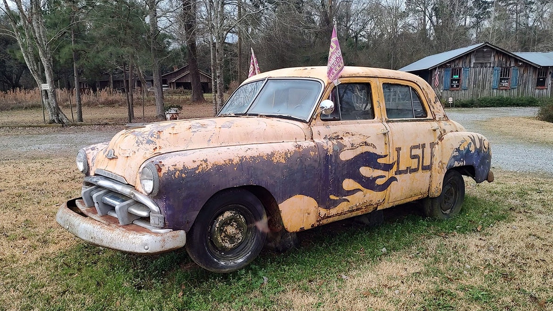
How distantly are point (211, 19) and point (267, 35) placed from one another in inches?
100

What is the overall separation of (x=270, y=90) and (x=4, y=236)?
11.4ft

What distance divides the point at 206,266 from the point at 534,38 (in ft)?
182

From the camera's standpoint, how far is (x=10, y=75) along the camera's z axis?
37460mm

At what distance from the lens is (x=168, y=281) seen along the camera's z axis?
3514 mm

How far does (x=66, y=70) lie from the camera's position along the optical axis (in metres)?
35.9

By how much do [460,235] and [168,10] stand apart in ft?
51.1

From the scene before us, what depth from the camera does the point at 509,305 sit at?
127 inches

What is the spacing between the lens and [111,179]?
351 cm

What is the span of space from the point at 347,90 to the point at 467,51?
28.0 metres

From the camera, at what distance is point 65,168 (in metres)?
8.22

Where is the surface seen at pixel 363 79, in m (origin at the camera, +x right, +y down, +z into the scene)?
(0.97, -0.85, 4.40)

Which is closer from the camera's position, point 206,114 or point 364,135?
point 364,135

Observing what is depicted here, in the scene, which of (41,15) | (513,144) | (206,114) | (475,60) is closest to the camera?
(513,144)

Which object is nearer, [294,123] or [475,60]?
[294,123]

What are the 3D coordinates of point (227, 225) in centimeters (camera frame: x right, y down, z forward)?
(-42, 61, 338)

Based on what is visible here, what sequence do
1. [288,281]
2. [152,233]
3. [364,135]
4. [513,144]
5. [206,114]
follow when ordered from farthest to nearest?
[206,114] → [513,144] → [364,135] → [288,281] → [152,233]

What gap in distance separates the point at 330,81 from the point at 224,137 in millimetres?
1322

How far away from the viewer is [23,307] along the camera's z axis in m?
3.13

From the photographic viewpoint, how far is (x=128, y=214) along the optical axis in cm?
318

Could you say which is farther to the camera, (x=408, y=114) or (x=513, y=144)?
(x=513, y=144)

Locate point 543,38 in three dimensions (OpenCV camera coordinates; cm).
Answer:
(3098, -1354, 4573)

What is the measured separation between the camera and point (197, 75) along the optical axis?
32.5 meters
